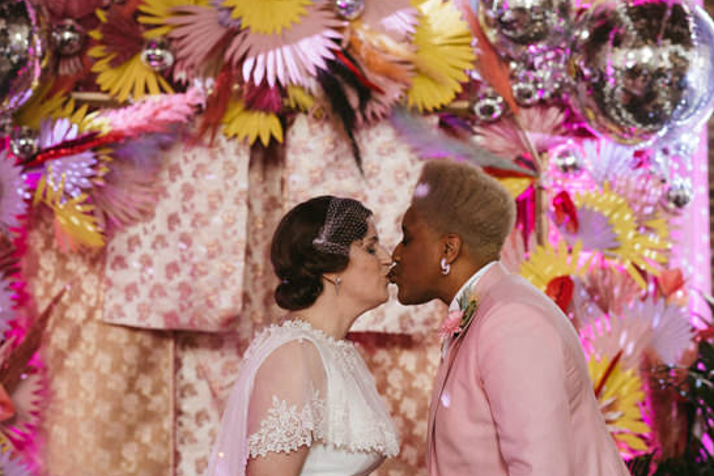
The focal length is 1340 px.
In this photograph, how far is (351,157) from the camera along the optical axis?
13.7 feet

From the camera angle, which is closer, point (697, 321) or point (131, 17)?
point (131, 17)

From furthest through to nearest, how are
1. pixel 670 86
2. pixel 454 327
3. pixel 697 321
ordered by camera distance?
pixel 697 321 > pixel 670 86 > pixel 454 327

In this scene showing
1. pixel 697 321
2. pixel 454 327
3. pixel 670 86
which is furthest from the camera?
pixel 697 321

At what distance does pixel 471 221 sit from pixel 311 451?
1.90 ft

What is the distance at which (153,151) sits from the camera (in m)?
4.14

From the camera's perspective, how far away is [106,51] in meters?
4.15

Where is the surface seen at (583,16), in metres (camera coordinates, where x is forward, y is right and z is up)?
(4.12, 0.70, 0.68)

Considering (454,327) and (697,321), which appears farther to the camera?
(697,321)

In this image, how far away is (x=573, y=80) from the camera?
4.10 metres

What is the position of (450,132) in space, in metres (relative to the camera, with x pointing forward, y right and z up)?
(4.25, 0.30, 0.33)

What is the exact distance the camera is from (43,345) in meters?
4.14

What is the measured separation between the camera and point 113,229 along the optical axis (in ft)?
13.5

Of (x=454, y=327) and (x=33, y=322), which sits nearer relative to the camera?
(x=454, y=327)

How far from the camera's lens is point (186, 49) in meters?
4.08

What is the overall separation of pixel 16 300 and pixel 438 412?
1.96 meters

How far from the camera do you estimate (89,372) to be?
412 cm

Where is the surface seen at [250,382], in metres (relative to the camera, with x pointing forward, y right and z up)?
(2.47, -0.20, -0.27)

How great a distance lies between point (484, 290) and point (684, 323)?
1686 millimetres

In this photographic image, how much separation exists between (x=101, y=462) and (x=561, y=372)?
6.68 feet

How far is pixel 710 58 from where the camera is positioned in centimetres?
399

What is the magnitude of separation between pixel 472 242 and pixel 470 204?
0.25 ft

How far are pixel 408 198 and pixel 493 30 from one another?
57 cm
